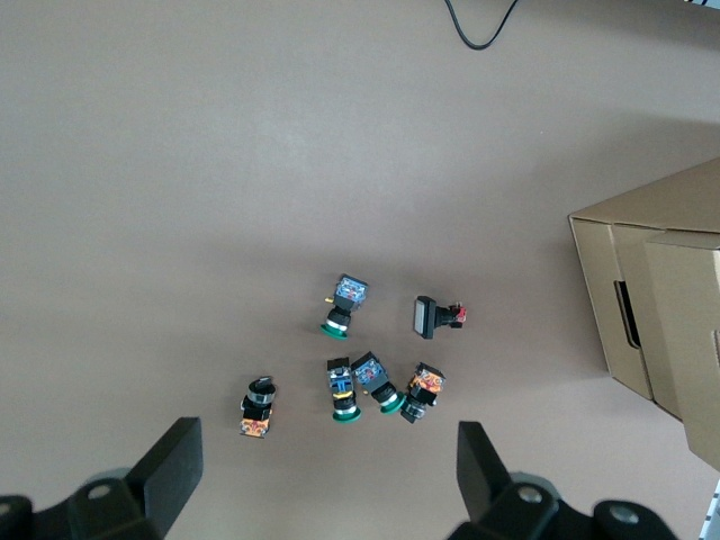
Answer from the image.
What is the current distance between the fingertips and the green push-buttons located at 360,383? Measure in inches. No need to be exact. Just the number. 16
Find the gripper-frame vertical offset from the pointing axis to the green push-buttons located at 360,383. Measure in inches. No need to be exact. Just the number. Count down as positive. 5
